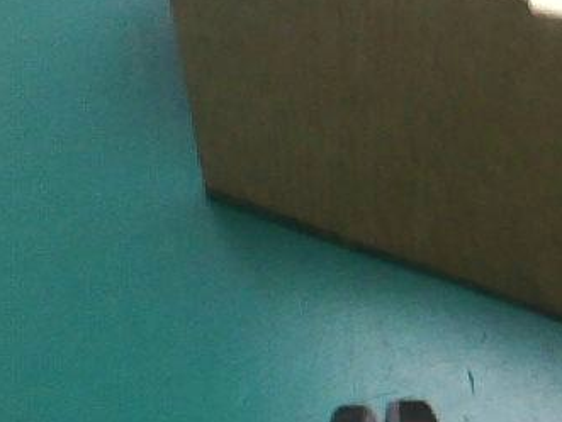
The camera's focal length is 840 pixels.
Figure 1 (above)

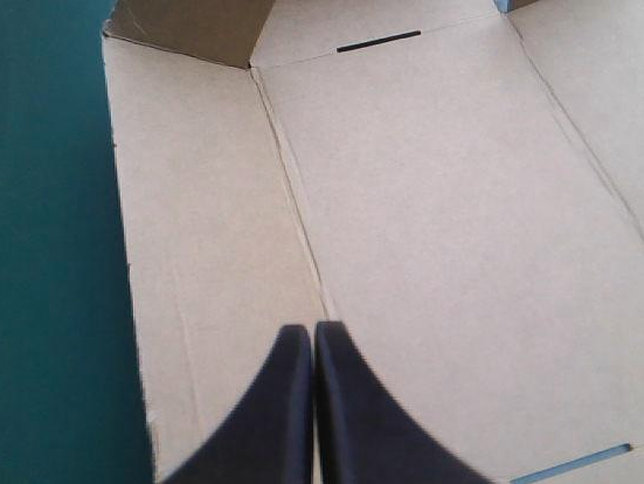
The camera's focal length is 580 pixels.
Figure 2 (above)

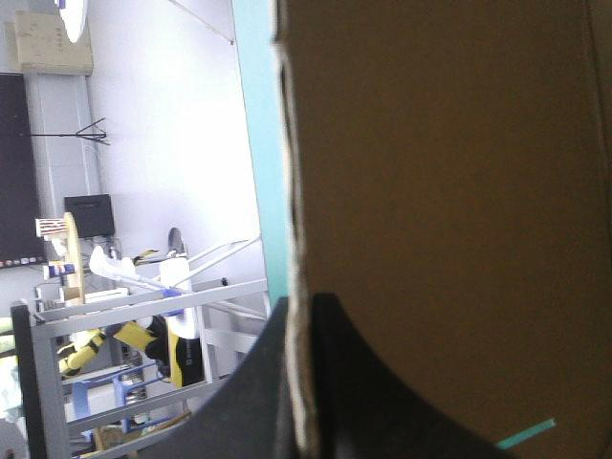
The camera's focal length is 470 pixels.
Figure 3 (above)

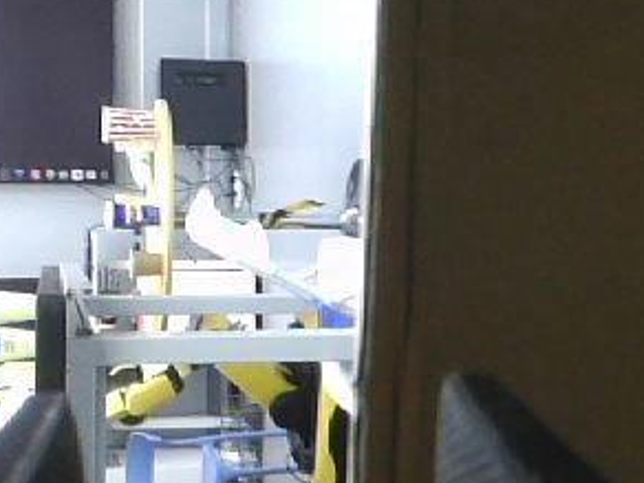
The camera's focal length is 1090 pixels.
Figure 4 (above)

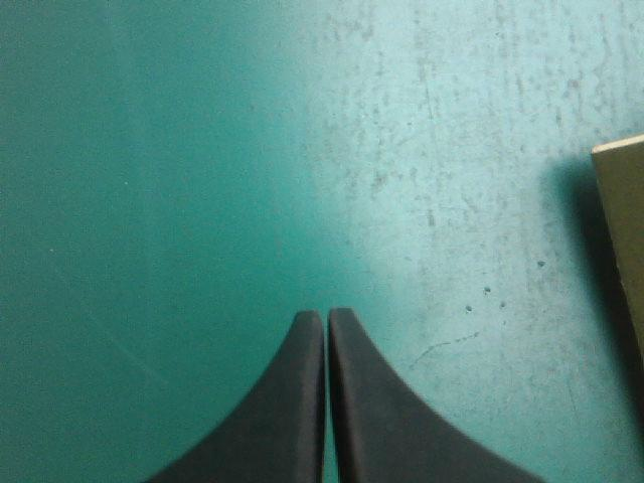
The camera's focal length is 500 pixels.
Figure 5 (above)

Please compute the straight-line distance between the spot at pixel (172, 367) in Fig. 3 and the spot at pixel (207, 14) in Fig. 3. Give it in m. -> About 2.258 m.
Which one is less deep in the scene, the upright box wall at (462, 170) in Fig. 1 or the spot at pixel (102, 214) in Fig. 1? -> That's the upright box wall at (462, 170) in Fig. 1.
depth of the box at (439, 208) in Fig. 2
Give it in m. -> The camera is 0.335 m from the box at (439, 208) in Fig. 2.
